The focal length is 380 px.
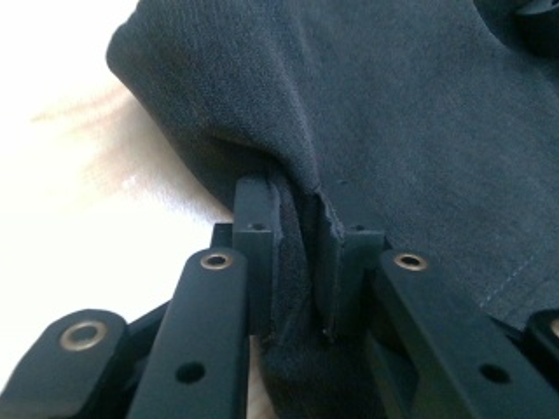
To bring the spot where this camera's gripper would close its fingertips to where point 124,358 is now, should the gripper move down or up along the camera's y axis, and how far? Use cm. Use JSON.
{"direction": "down", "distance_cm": 2.1}

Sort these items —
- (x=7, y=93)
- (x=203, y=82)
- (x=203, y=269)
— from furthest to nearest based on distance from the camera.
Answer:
(x=7, y=93) > (x=203, y=82) > (x=203, y=269)

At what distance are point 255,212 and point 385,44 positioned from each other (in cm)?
9.5

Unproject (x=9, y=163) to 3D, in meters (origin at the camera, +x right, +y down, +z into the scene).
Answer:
(-0.082, -0.014, 0.112)

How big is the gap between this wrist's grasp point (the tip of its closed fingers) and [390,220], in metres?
0.035

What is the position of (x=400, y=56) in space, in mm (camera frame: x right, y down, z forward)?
(45, -57, 143)

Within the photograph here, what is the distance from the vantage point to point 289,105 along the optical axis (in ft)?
0.323

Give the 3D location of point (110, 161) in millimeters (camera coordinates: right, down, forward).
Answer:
(-53, -15, 117)

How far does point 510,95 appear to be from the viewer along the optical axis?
15.9 centimetres

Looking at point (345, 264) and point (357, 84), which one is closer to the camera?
point (345, 264)

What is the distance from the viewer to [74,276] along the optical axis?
0.103 meters

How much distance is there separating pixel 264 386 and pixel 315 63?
0.324 ft

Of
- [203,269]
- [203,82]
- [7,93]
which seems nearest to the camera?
[203,269]

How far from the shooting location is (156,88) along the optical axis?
0.313ft

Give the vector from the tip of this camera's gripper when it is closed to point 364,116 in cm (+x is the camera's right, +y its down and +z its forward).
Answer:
(2.3, -3.4, 2.0)

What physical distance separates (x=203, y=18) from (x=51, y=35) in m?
0.078

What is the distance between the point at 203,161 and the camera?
10.3 cm

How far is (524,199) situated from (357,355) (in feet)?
0.298

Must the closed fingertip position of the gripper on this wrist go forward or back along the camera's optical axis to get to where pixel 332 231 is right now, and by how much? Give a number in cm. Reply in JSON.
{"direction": "back", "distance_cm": 2.9}

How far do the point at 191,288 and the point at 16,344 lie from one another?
0.065 m

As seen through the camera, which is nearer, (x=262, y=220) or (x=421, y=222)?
(x=262, y=220)

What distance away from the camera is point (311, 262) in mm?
97

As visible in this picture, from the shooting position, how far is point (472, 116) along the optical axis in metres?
0.150

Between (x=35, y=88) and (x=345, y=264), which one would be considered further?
(x=35, y=88)

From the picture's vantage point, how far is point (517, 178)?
141mm

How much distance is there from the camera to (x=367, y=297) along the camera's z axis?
82mm

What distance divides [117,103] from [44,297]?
65mm
